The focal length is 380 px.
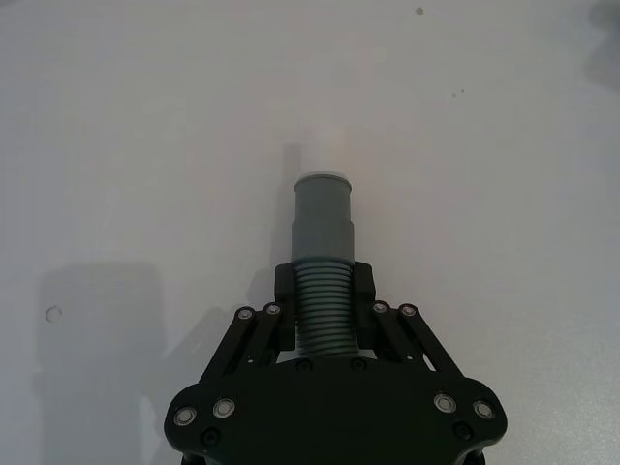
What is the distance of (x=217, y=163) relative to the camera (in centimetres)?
20.9

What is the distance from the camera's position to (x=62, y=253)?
7.31 inches

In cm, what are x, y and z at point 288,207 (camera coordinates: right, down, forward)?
(-1.2, -1.0, 19.9)

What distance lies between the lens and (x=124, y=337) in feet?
0.562

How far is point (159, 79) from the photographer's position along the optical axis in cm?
23.1

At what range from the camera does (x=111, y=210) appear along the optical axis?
0.196 metres

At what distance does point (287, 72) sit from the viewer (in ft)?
0.770

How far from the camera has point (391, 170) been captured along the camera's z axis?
210 mm

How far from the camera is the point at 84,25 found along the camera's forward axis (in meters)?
0.248

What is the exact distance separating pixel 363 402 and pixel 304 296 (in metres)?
0.060

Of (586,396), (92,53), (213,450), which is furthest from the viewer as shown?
(92,53)

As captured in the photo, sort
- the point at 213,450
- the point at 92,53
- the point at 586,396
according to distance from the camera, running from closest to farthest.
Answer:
the point at 213,450 < the point at 586,396 < the point at 92,53

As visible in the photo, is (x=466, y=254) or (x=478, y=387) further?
(x=466, y=254)

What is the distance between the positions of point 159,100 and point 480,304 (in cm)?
20.9

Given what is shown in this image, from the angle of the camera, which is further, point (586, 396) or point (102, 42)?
point (102, 42)

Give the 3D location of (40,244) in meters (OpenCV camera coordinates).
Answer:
(-0.134, 0.009, 0.187)

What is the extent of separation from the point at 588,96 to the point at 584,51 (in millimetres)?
39

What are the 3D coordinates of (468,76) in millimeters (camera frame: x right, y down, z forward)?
(99, -95, 239)

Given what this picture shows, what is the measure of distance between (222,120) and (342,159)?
7.3 centimetres

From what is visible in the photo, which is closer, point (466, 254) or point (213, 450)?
point (213, 450)

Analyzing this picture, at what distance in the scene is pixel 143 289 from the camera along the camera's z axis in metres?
0.180

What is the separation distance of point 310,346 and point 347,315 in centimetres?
1.9

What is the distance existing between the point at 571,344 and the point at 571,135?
0.404ft
